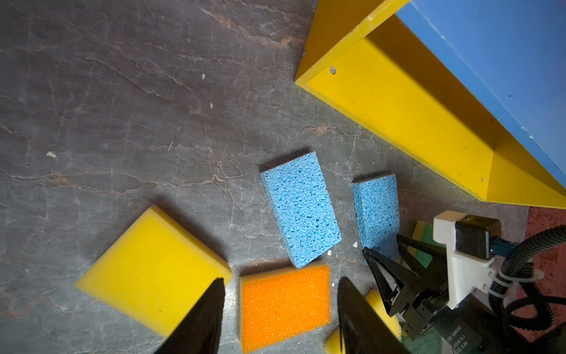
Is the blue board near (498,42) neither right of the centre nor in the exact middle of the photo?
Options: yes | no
no
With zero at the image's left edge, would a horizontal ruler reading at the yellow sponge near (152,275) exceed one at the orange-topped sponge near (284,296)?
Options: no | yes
no
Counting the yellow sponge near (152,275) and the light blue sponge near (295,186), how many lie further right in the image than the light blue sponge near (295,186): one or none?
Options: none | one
none
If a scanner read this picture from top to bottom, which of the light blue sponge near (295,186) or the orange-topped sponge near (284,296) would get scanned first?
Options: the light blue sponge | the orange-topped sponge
the light blue sponge
